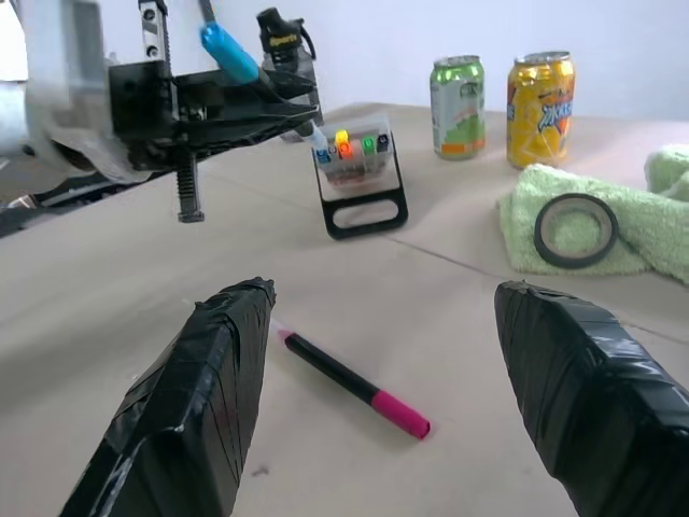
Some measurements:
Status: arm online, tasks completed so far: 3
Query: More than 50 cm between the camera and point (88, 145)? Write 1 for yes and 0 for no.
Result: 0
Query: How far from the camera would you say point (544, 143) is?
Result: approx. 42.9 cm
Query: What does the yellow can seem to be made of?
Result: Metal
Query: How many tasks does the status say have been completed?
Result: 3 tasks
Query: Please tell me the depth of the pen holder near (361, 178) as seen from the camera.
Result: approx. 40.5 cm
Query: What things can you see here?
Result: Two drink cans, a green towel, a roll of tape, a clear case of markers, a black and pink pen, a dark bottle and another robot arm holding something blue.
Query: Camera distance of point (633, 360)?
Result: approx. 6.2 cm
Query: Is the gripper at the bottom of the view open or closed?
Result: It's open.
